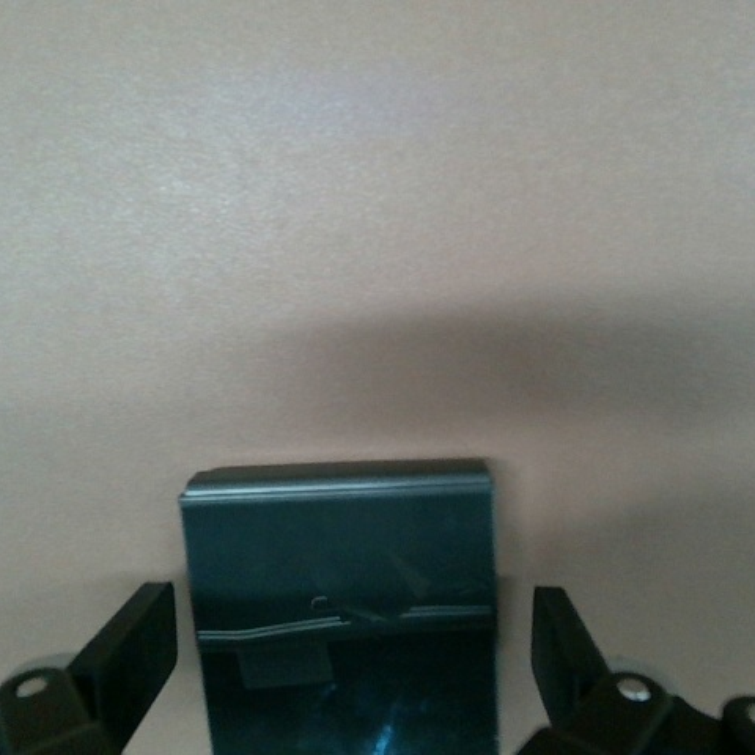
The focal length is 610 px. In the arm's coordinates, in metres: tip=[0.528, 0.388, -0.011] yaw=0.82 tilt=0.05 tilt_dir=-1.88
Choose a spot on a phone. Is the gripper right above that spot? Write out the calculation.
Phone: at (342, 606)
Spot straight below the gripper: (360, 601)
Error right in the image: about -0.002 m
Error up in the image: about 0.009 m
Image right, in the arm's axes = (cos(yaw), sin(yaw)) = (cos(0.82), sin(0.82)) = (0.682, 0.731)
Image up, in the arm's axes = (-sin(yaw), cos(yaw)) = (-0.731, 0.682)
Move = error right * image right + error up * image up = -0.002 * (0.682, 0.731) + 0.009 * (-0.731, 0.682) = (-0.008, 0.005) m
Goal = tip + move = (0.528, 0.388) + (-0.008, 0.005) = (0.520, 0.393) m
Length of the move = sqrt((-0.008)^2 + 0.005^2) = 0.009 m
Lined up (within 0.02 m)? 0.009 < 0.02, so yes
